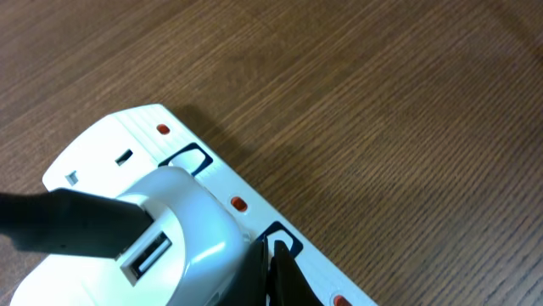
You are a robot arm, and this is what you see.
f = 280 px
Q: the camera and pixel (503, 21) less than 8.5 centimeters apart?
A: no
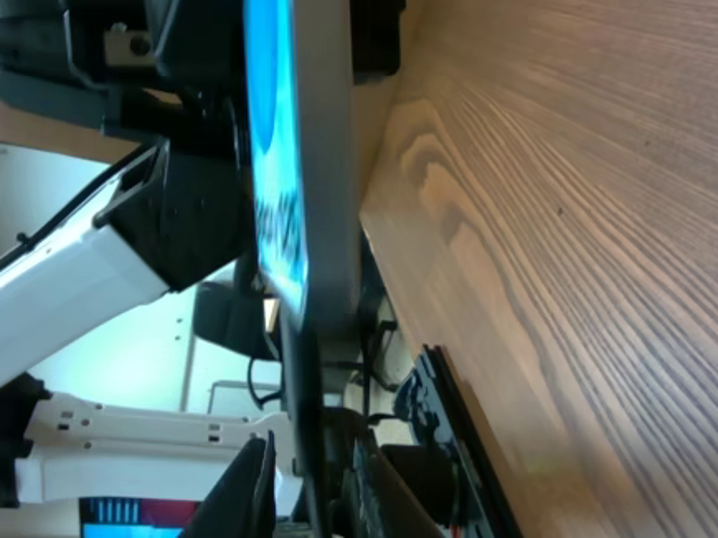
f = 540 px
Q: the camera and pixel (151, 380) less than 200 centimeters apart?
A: no
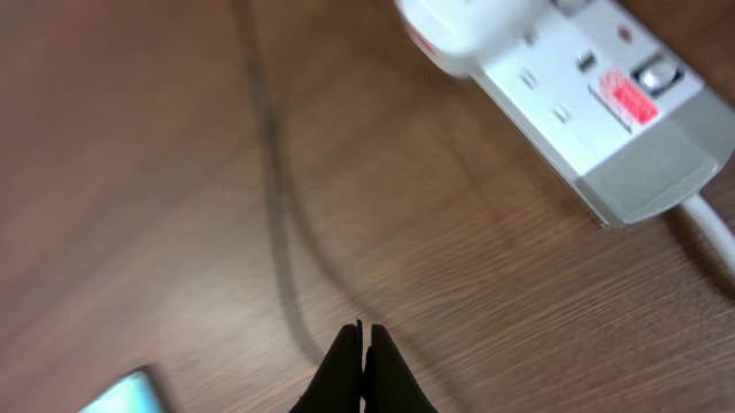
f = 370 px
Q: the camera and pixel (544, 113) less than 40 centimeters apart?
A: yes
